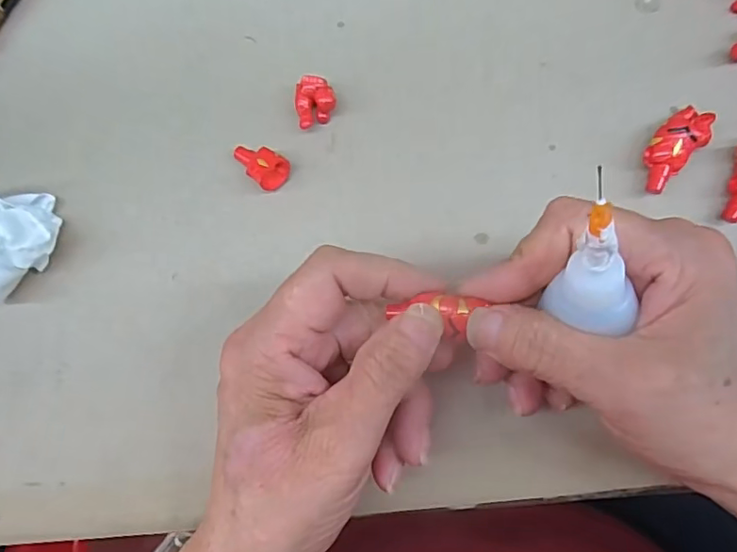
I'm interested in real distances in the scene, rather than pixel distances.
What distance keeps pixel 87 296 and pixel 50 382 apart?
0.043 metres

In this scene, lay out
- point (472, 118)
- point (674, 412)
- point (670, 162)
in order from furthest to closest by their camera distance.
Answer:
point (472, 118) → point (670, 162) → point (674, 412)

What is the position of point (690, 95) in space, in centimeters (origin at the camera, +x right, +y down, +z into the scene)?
(14.4, -8.1, 24.7)

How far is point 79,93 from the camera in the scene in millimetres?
265

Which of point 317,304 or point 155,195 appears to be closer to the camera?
point 317,304

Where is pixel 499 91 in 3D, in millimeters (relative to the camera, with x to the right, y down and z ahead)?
(61, -86, 257)

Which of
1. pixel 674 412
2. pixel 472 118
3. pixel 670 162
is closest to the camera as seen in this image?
pixel 674 412

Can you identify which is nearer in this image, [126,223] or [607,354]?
[607,354]

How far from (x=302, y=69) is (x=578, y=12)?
13.2 centimetres

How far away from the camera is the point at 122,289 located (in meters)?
0.251

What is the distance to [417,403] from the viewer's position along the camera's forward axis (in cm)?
20.7

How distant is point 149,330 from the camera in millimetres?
249

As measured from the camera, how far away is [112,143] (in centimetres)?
26.0

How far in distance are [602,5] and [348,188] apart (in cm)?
14.6

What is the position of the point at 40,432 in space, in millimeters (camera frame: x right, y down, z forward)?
(-151, 73, 247)

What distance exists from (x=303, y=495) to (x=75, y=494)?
0.465ft

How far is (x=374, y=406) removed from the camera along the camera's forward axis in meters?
0.176

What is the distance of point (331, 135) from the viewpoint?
10.10 inches

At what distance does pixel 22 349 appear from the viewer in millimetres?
249

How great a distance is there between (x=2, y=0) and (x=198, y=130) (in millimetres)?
120

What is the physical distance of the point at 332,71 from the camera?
26.1 cm

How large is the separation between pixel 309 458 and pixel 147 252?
137mm
